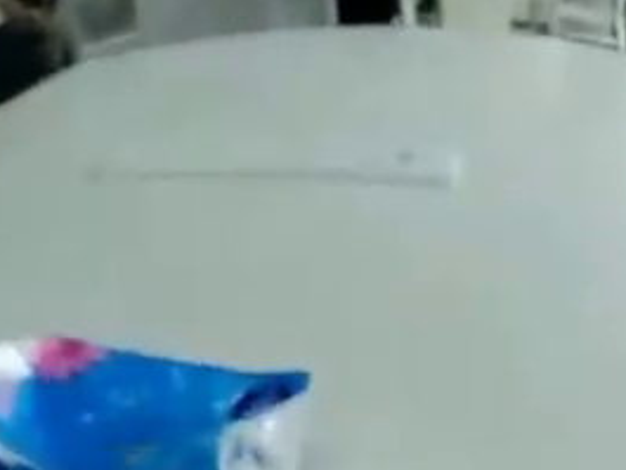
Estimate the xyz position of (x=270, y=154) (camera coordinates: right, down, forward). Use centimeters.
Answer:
(-3.1, -6.2, 38.2)

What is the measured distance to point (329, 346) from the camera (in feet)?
0.687

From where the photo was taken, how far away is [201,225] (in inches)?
11.94

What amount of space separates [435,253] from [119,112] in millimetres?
445

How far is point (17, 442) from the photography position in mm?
130

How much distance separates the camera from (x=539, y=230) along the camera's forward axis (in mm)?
273

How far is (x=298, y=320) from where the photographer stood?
22.4 cm

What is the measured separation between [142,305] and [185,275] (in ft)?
0.097

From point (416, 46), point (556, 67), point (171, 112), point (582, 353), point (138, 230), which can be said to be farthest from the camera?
point (416, 46)

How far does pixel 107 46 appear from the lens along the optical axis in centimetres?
252.0

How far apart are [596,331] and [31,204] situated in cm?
40.6

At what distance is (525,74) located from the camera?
1.800ft

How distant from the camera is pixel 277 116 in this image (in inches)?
17.98

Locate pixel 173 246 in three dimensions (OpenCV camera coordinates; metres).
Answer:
(-0.081, 0.006, 0.287)

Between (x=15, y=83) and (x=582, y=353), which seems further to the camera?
(x=15, y=83)

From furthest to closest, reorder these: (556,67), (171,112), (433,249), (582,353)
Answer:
(556,67), (171,112), (433,249), (582,353)

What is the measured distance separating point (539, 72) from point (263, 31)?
1.903ft

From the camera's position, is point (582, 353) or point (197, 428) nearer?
point (197, 428)

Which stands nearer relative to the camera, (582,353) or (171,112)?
(582,353)

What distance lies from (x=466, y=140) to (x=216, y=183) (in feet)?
0.642

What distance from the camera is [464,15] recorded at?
271.8 centimetres

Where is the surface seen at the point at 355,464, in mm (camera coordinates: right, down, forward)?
(17, 78, 160)

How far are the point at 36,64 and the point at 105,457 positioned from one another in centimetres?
368.4
